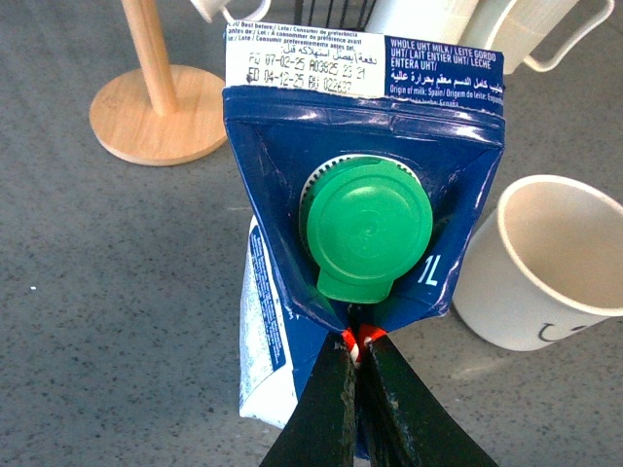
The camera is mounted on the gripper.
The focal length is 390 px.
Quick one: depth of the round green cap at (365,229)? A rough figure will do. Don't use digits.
Three inches
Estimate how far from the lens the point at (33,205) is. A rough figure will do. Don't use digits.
Twelve inches
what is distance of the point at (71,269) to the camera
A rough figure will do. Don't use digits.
Eleven inches
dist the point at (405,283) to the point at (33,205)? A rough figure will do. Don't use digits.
Twelve inches
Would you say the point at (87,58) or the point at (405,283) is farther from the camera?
The point at (87,58)
